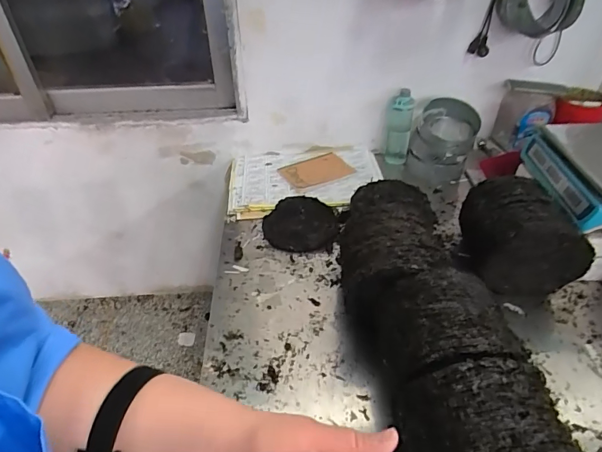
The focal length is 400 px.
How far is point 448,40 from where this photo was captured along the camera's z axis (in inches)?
46.70

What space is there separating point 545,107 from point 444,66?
0.323m

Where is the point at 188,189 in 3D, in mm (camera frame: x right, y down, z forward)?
(-393, -127, 1414)

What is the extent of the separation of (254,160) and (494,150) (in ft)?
2.696

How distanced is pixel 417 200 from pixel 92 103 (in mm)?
1000

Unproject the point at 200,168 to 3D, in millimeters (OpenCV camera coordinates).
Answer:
(-338, -193, 1363)

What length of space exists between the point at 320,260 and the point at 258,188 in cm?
33.8

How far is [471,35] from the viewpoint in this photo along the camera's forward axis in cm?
117.4

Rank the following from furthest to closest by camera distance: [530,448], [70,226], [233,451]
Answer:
[70,226]
[530,448]
[233,451]

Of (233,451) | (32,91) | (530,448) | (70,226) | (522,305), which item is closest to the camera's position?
(233,451)

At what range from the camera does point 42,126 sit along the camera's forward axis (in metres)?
1.210

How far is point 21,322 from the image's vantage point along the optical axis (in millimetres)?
258

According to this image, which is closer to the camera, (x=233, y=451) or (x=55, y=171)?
(x=233, y=451)

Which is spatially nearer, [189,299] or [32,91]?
[32,91]

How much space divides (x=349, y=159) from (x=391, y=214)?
1.847ft

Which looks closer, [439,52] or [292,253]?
[292,253]

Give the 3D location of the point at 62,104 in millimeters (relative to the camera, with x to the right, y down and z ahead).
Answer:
(-735, -374, 1243)

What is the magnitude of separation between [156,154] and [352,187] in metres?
0.642

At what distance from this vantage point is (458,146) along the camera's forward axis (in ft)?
3.893

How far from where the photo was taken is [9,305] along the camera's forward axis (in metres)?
0.243

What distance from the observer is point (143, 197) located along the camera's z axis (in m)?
1.421

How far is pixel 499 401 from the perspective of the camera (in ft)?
1.625

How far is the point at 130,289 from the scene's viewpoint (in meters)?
1.644
